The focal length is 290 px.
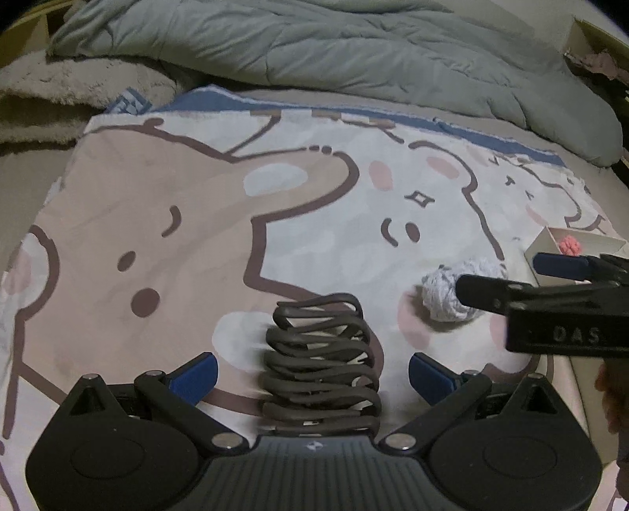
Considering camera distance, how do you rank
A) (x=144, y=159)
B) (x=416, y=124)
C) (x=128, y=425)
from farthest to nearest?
(x=416, y=124), (x=144, y=159), (x=128, y=425)

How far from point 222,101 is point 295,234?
0.25 metres

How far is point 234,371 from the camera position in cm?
18.2

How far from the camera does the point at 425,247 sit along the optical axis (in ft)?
0.83

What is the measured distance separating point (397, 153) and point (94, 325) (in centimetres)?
36.6

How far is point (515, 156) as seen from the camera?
41.6 centimetres

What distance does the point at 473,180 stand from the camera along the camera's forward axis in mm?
335

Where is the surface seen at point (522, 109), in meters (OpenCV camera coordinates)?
(0.557, -0.475, 0.526)

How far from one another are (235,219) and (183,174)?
9.1 centimetres

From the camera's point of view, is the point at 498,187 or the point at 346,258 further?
the point at 498,187

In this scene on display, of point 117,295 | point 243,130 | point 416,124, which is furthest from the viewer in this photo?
point 416,124

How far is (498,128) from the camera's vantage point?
0.51 meters

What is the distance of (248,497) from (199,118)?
0.38 m

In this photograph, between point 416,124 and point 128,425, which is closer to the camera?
point 128,425

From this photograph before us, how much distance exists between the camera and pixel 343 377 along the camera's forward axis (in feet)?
0.50

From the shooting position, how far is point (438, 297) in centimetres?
19.9

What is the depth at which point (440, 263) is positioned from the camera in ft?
0.81

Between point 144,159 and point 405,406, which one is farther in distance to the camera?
point 144,159

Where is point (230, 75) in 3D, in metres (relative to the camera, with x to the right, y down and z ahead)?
(-0.147, -0.374, 0.404)

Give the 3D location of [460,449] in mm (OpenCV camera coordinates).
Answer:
(33, 36, 53)

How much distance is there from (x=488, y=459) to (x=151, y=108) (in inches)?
19.38

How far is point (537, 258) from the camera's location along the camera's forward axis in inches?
7.71

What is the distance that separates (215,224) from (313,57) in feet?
1.32
